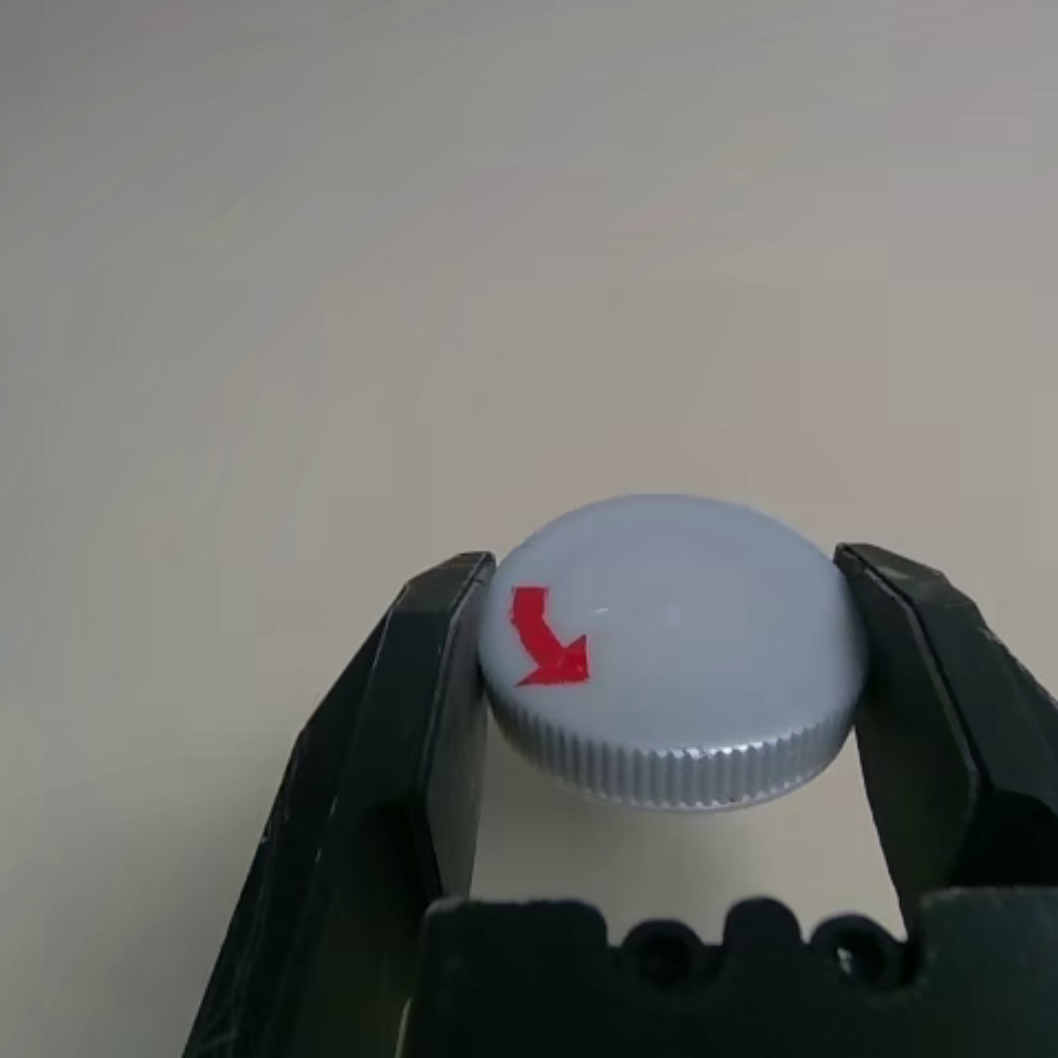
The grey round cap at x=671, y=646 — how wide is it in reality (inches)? I'd say 1.9 inches.
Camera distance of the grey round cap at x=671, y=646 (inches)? The camera is 4.1 inches from the grey round cap at x=671, y=646.
